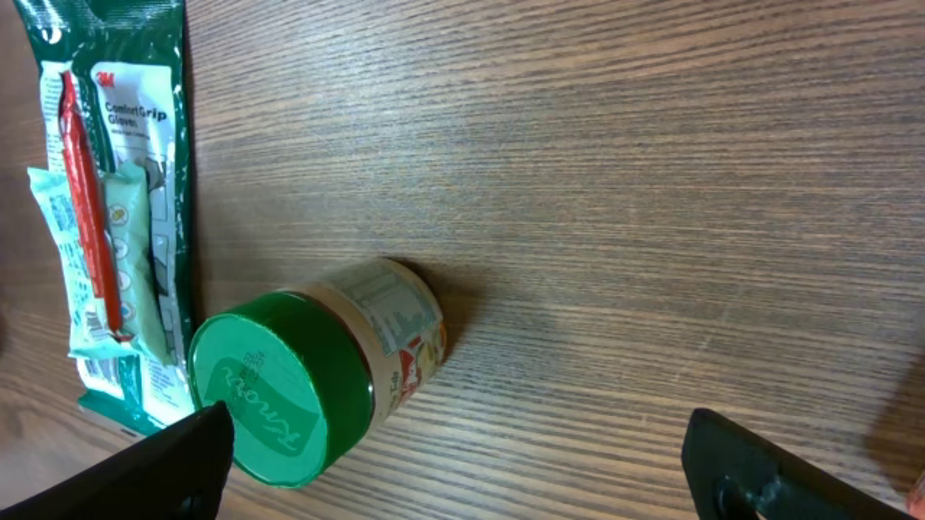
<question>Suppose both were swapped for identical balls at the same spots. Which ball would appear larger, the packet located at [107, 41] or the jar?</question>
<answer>the jar</answer>
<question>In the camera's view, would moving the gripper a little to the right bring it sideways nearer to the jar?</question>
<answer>no</answer>
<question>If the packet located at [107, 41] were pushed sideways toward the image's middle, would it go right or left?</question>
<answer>right</answer>
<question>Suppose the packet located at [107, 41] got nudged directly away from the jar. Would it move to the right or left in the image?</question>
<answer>left</answer>
